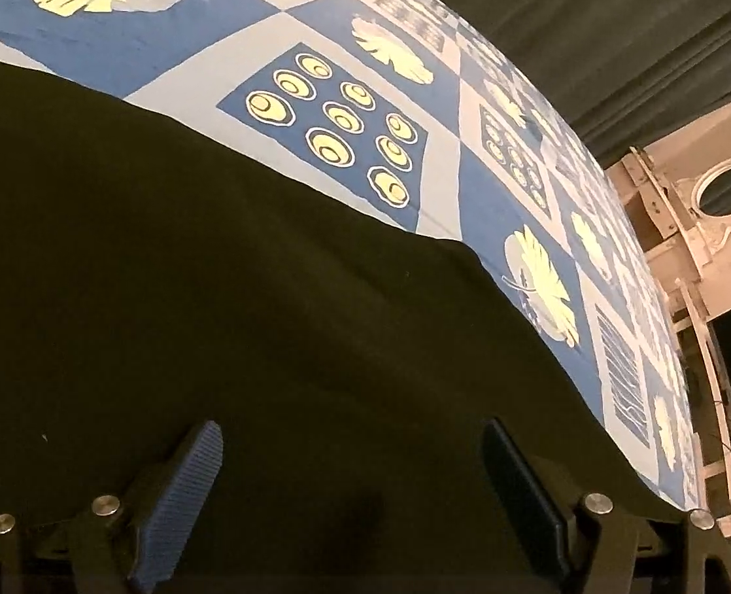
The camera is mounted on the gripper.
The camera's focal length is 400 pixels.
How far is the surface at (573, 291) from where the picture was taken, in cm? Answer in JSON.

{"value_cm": 42}

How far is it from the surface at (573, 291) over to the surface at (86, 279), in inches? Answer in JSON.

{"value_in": 18}

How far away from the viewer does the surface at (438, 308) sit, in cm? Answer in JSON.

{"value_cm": 19}

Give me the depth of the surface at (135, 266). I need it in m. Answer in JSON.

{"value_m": 0.11}

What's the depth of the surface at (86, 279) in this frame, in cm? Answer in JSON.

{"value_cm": 10}

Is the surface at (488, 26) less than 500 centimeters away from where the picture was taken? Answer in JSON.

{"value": true}

